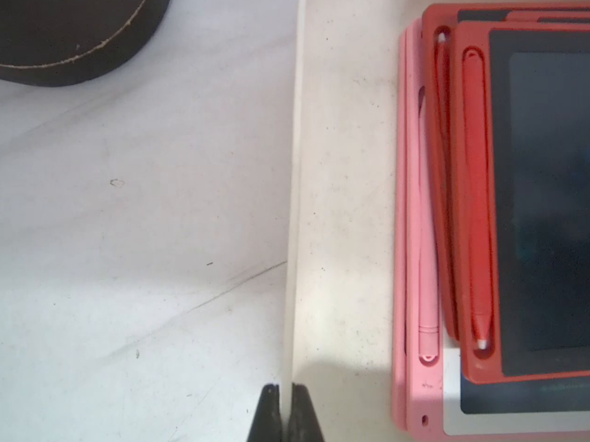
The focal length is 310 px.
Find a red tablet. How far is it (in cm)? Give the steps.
Pixel: (582, 105)
Edges: (580, 24), (580, 375)
Span in the image = 375 - 24 = 351 px
Actual span ~ 14.7 cm
Depth = focal length * actual span / span in the image = 310 * 14.7 / 351 = 13.0 cm
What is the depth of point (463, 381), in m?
0.142
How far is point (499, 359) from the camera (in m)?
0.135
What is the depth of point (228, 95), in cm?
15.7
